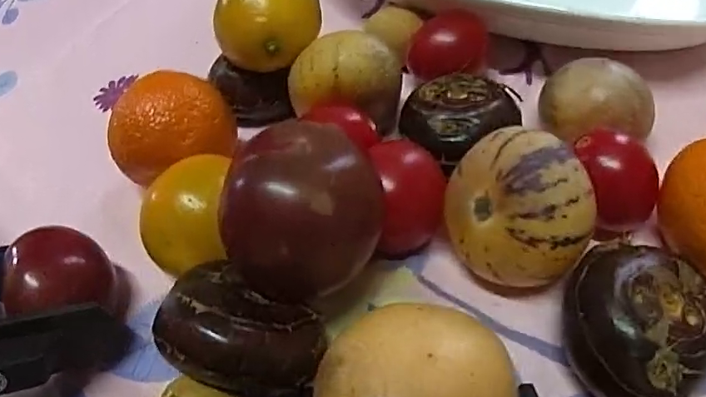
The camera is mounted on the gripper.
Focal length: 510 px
(1) In standard image coordinates, is the x value of the dark round fruit at (642, 318) less than half the image width?
Solution: no
(2) If someone at the camera is told to take the leftmost of the two, which do they pick, the striped melon or the dark round fruit at (642, 318)?
Solution: the striped melon
(3) If a horizontal line swept down the image from its top edge, which would it touch first, the dark round fruit at (642, 318) or the striped melon?
Solution: the striped melon
(4) Which thirds line would the striped melon have to cross the centre of the frame to reach: right or left?
Solution: left
(5) After mirroring the image top-to-bottom, which would appear higher, the striped melon or the dark round fruit at (642, 318)?
Solution: the dark round fruit
